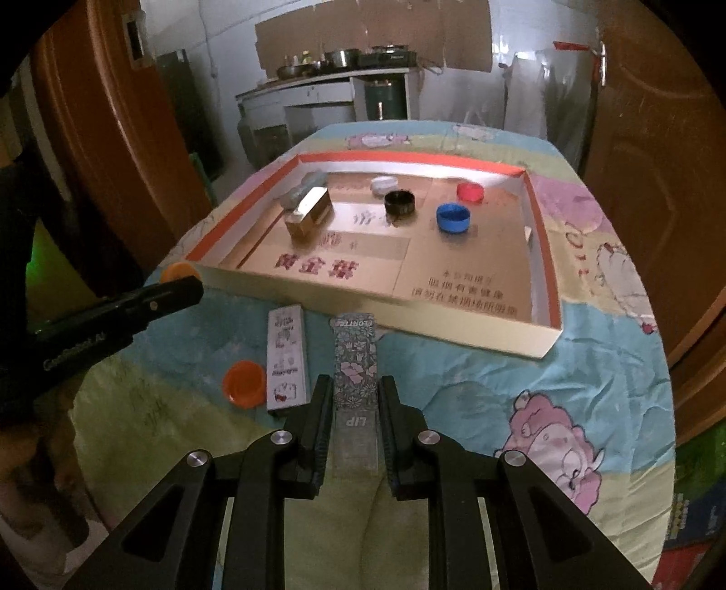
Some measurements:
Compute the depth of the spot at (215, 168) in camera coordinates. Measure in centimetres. 230.9 cm.
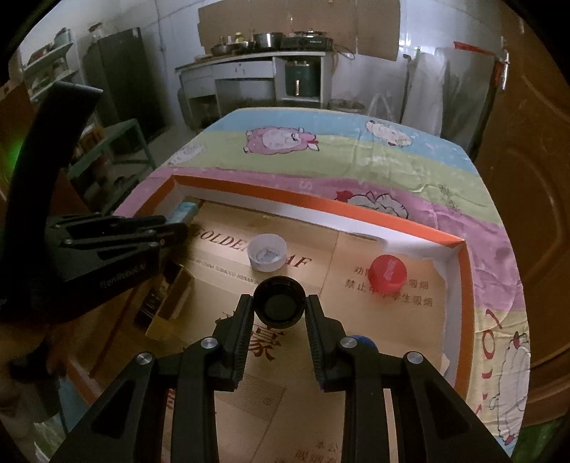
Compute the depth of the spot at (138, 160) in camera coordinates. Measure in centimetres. 143.8 cm.
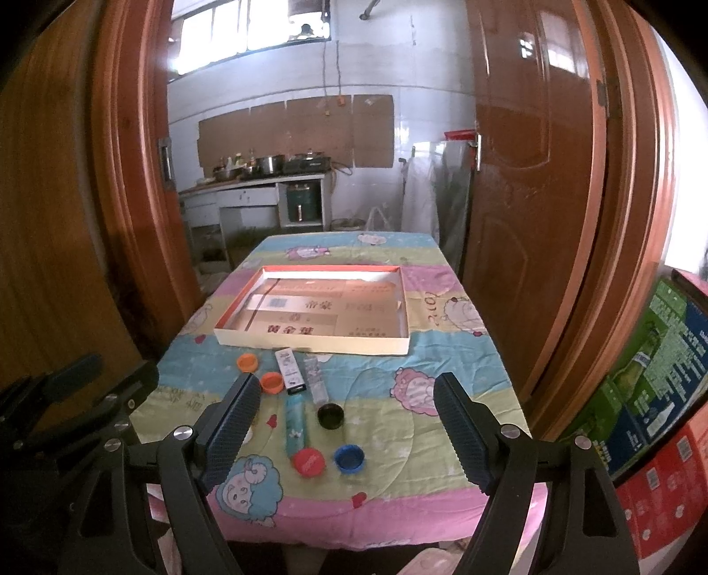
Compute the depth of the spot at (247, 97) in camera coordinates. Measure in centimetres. 178.2 cm.
